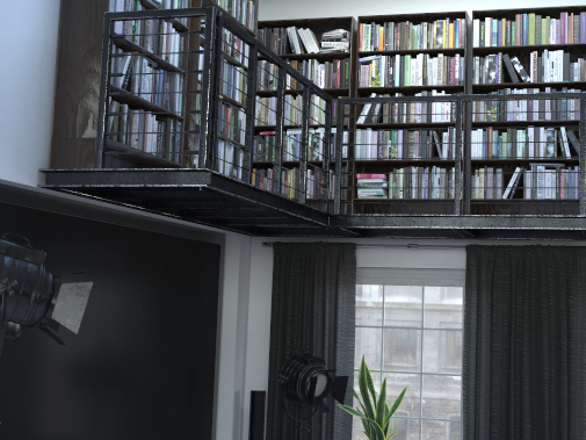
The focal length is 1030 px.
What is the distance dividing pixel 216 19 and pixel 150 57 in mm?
867

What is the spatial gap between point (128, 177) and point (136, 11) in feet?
2.85

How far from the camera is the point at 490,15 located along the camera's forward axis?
7.79 metres

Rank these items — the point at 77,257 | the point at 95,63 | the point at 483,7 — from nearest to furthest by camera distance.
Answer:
the point at 95,63 < the point at 77,257 < the point at 483,7

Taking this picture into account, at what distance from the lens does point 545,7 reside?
753 cm

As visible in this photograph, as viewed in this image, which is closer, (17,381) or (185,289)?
(17,381)

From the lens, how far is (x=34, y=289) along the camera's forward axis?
13.0 feet

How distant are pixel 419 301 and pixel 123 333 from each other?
100 inches

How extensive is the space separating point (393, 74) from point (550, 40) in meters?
1.21

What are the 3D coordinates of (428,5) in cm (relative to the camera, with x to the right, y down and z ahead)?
(109, -172, 812)

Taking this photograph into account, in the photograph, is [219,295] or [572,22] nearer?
[572,22]

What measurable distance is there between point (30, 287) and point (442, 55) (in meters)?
4.61

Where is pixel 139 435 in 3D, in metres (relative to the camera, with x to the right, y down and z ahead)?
(-0.99, 1.40, 6.81)

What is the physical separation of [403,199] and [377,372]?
1402 mm

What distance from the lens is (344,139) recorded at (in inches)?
313

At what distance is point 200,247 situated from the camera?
7.70 m

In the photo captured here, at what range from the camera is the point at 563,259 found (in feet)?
24.6

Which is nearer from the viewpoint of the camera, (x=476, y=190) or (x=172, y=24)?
(x=172, y=24)

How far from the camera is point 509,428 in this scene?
749 centimetres

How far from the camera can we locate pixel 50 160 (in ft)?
18.0

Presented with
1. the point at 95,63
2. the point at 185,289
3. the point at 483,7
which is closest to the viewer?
the point at 95,63

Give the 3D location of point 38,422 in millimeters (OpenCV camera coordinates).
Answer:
(-1368, 1087, 5671)

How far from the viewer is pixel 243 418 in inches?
325
